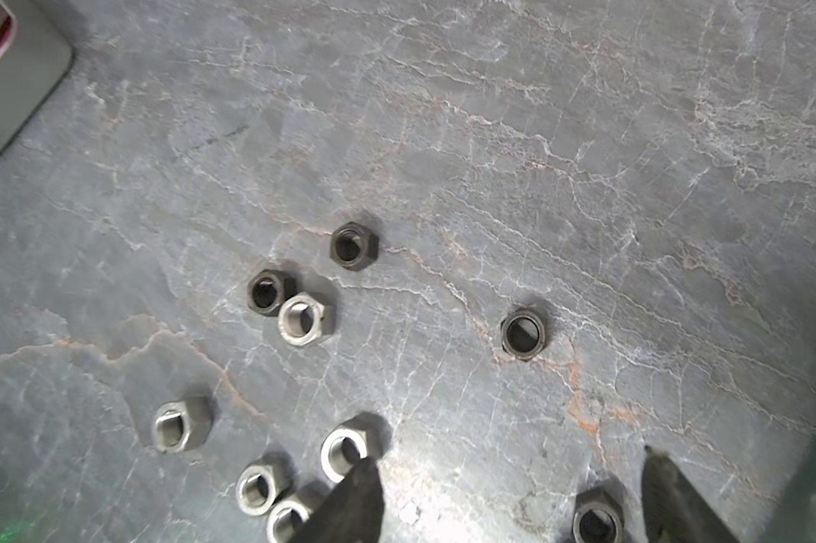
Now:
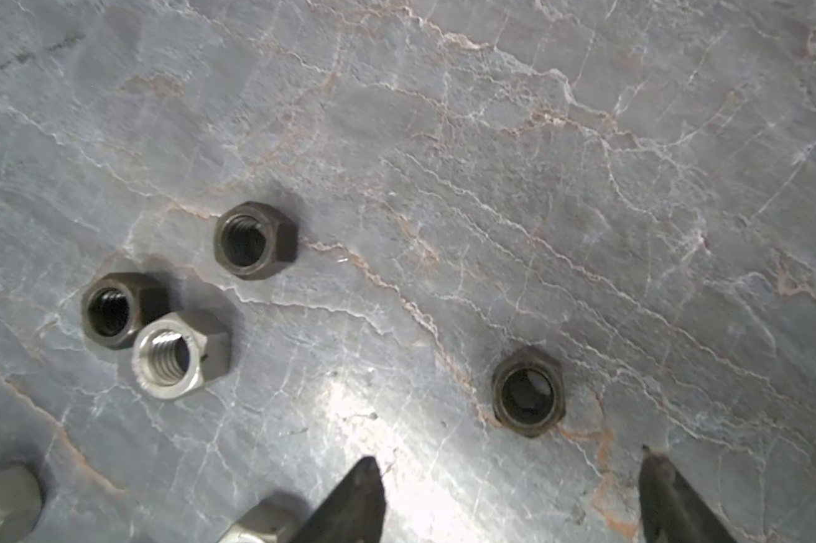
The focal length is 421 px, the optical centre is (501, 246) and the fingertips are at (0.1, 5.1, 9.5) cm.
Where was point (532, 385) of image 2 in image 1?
[523, 329]
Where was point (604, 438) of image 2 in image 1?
[575, 367]
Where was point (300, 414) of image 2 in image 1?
[378, 359]
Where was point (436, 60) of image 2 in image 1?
[465, 132]
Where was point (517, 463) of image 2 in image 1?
[519, 385]
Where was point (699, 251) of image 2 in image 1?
[632, 243]
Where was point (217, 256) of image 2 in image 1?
[331, 255]
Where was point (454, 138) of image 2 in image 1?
[476, 179]
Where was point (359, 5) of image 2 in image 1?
[417, 101]
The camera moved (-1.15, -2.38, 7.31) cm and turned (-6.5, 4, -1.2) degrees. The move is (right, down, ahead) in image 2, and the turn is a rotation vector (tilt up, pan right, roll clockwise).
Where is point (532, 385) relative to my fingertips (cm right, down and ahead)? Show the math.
Same point in image 1: (523, 329)
Lens distortion: small
Without the rotation = (523, 329) rotated by (6.5, -4, 1.2) degrees = (492, 280)
Shift in y = 280 - 385 = -105 px
Pixels from centre = 280 - 246 = 34 px
Depth = (focal length · move down - pixels from centre · move ahead) / shift = (421 · (-2.38) - 34 · 7.31) / (-105) = (-1001.98 - 248.54) / (-105) = -1250.52 / (-105) = 11.9 cm
Right of the camera ≈ 0.9 cm
Down from the camera ≈ 3.7 cm
From the fingertips = (right, down, depth) - fingertips = (0.9, 3.7, 11.9) - (0.1, 5.1, 9.5) = (0.8, -1.4, 2.4) cm
Between the fingers? no
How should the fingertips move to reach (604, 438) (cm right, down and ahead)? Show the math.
Same point in image 1: (575, 367)
Lens distortion: small
Without the rotation = (575, 367) rotated by (6.5, -4, 1.2) degrees = (542, 317)
Shift in y = 317 - 438 = -121 px
Pixels from centre = 317 - 246 = 71 px
Depth = (focal length · move down - pixels from centre · move ahead) / shift = (421 · (-2.38) - 71 · 7.31) / (-121) = (-1001.98 - 519.01) / (-121) = -1520.99 / (-121) = 12.6 cm
Right of the camera ≈ 3.1 cm
Down from the camera ≈ 5.4 cm
From the fingertips = (right, down, depth) - fingertips = (3.1, 5.4, 12.6) - (0.1, 5.1, 9.5) = (3.0, 0.3, 3.1) cm
Between the fingers? no
